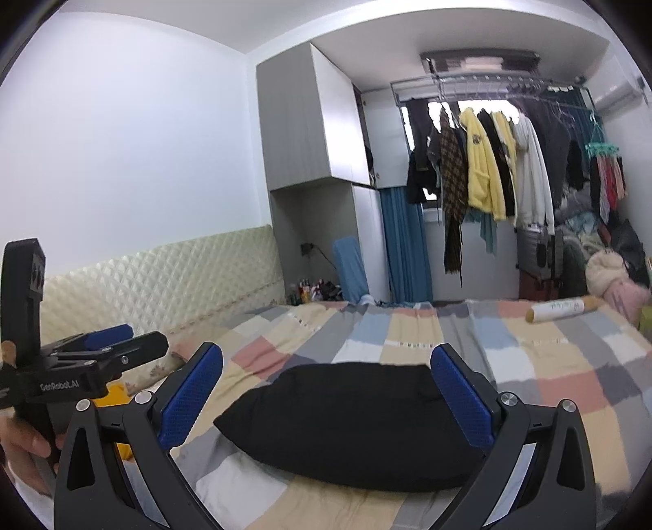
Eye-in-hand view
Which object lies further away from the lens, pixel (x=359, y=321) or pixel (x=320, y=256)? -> pixel (x=320, y=256)
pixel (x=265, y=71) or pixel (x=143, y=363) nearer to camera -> pixel (x=143, y=363)
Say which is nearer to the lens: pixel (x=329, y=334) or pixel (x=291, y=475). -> pixel (x=291, y=475)
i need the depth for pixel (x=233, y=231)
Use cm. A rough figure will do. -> 126 centimetres
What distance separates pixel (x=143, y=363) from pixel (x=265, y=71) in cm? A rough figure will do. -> 193 centimetres
